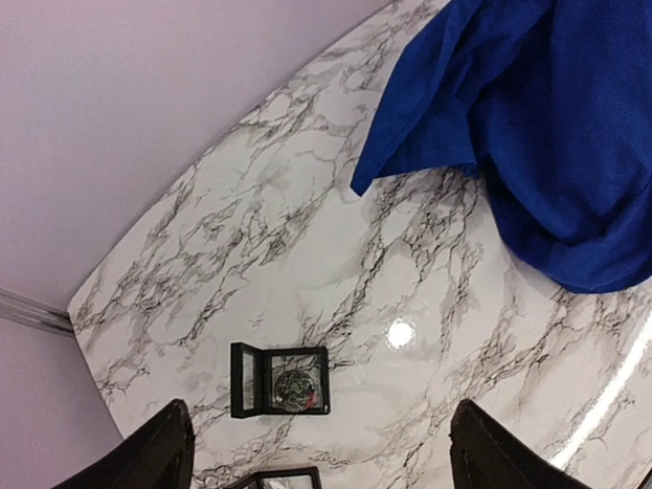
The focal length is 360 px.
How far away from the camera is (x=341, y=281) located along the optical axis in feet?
1.247

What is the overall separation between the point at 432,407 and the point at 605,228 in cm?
23.8

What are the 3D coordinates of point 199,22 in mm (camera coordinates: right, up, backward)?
(-159, 279, -370)

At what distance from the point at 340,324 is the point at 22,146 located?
424 mm

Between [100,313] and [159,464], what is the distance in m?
0.481

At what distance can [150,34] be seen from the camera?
0.337 metres

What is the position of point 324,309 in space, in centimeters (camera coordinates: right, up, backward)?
(-0.1, -6.8, -37.3)

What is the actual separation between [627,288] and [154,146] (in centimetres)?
61.6

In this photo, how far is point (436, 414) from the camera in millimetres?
305

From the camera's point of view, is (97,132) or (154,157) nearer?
(97,132)

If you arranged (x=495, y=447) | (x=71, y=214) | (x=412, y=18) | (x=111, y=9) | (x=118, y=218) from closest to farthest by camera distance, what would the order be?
1. (x=495, y=447)
2. (x=111, y=9)
3. (x=71, y=214)
4. (x=118, y=218)
5. (x=412, y=18)

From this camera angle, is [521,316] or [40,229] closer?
[521,316]

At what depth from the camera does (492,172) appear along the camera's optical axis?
37.5 centimetres

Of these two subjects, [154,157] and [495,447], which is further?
[154,157]

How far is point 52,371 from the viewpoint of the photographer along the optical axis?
1.292 feet

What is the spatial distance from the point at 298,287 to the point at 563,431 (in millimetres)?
321

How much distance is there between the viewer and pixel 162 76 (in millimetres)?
388

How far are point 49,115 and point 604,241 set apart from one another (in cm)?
59.8

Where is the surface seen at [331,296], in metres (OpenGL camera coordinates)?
(0.006, -0.056, -0.377)

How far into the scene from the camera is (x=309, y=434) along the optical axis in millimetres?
327

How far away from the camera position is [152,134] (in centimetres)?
43.2

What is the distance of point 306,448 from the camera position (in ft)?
1.054

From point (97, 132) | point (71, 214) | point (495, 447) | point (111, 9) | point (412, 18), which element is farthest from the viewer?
point (412, 18)
